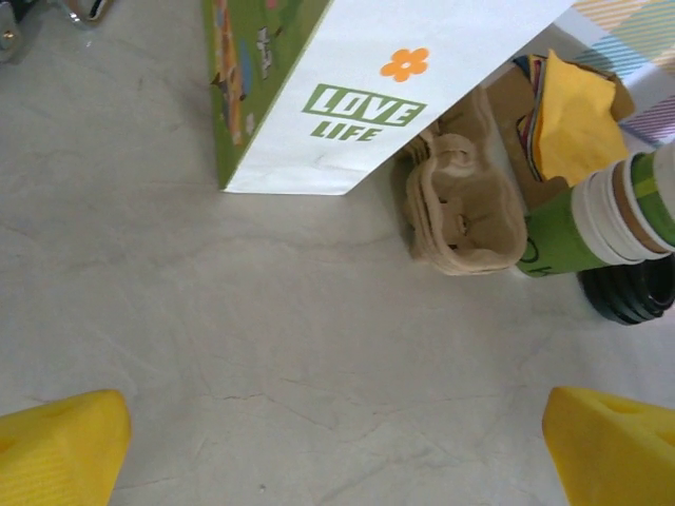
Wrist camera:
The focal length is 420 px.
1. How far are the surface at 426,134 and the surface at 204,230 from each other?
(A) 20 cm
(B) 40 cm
A
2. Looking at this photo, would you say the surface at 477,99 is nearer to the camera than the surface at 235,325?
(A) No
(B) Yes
A
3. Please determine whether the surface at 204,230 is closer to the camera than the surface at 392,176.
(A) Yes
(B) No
A
